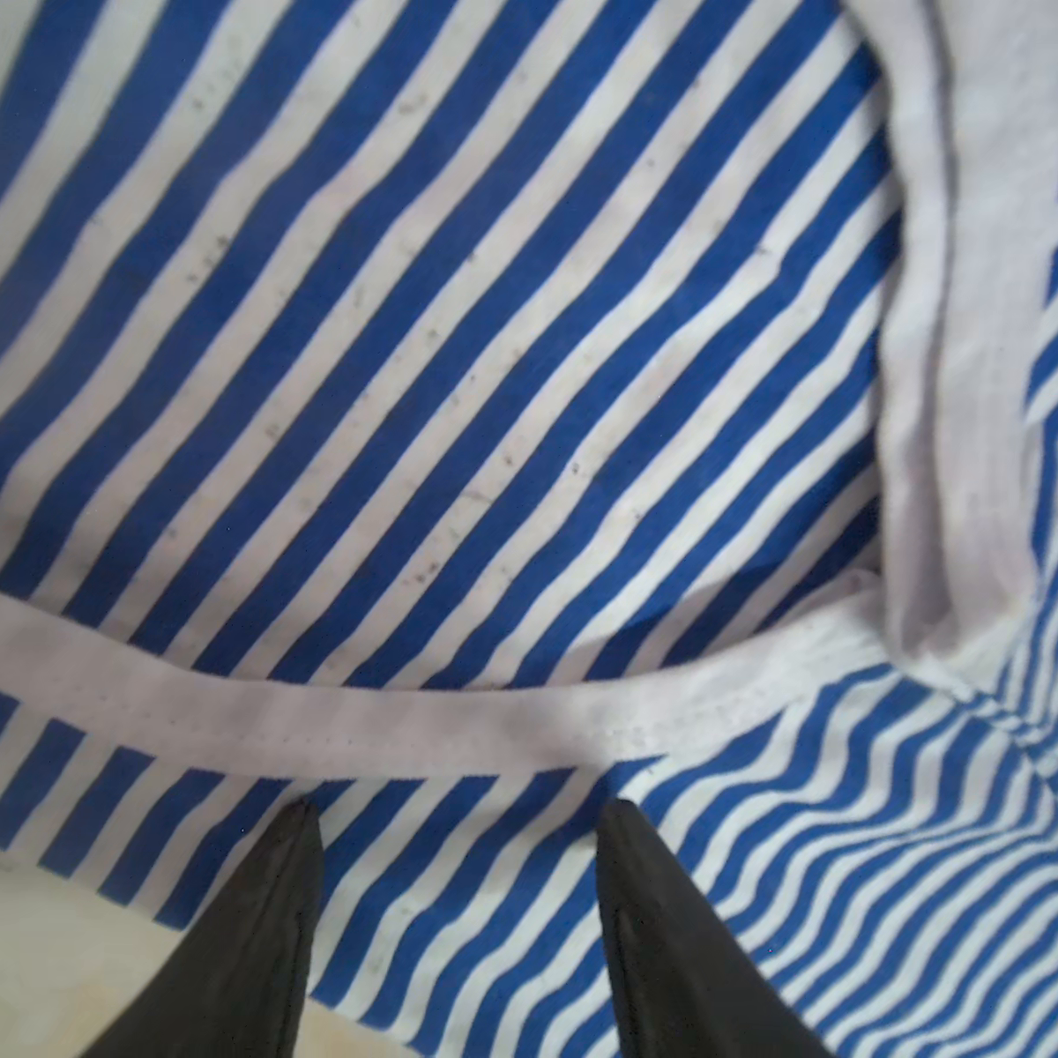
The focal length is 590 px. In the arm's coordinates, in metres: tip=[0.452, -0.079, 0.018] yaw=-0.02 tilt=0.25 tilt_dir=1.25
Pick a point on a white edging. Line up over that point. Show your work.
White edging: at (237, 707)
Where the gripper would land: (444, 825)
Error right in the image ~ -0.031 m
Error up in the image ~ 0.023 m
Image right, in the arm's axes = (cos(yaw), sin(yaw)) = (cos(-0.02), sin(-0.02)) = (1.000, -0.020)
Image up, in the arm's axes = (-sin(yaw), cos(yaw)) = (0.020, 1.000)
Move = error right * image right + error up * image up = -0.031 * (1.000, -0.020) + 0.023 * (0.020, 1.000) = (-0.031, 0.024) m
New position = tip + move = (0.452, -0.079) + (-0.031, 0.024) = (0.421, -0.055) m
Length of the move = sqrt((-0.031)**2 + 0.024**2) = 0.039 m
Lined up before moving (within 0.02 m)? 0.039 >= 0.02, so no
